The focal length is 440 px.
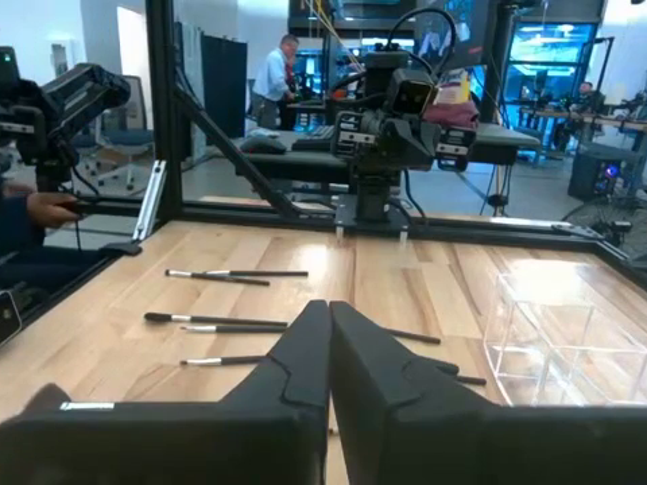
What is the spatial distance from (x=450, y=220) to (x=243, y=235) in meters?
0.374

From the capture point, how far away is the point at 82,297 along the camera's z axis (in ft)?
1.599

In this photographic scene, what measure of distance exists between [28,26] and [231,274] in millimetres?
5008

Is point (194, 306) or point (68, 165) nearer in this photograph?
point (194, 306)

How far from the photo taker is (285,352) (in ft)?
0.247

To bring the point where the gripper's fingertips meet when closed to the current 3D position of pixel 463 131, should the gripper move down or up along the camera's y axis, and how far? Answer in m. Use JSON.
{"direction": "up", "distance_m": 0.162}

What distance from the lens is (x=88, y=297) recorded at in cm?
48.8

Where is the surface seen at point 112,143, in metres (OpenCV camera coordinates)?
(-2.191, -1.028, 4.375)

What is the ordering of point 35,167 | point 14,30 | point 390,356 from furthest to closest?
point 14,30 → point 35,167 → point 390,356

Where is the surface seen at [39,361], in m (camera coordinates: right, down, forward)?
(-0.255, 0.107, 0.372)

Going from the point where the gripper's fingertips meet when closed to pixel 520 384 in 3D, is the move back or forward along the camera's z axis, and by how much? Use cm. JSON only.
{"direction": "forward", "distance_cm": 29.1}

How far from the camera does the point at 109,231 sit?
788 millimetres

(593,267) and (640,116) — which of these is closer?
(593,267)

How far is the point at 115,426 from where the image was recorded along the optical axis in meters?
0.033

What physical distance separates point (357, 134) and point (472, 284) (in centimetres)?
25.1

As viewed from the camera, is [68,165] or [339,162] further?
[339,162]

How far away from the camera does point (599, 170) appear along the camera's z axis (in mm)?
4156

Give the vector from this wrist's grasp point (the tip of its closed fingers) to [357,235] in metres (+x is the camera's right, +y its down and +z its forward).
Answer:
(0.055, -0.032, 0.650)

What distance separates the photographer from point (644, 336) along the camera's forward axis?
501 millimetres

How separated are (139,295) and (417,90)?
42.1 centimetres

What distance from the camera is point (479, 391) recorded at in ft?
1.270

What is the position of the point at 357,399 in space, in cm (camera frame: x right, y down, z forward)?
(0.6, 2.9, 8.0)

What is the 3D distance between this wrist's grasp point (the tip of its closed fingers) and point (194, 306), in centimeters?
41.0

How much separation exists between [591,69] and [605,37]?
0.999 feet

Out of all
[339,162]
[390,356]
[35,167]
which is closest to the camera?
[390,356]

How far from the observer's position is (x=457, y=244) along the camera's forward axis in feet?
2.461

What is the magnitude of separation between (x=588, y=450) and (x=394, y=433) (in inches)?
1.17
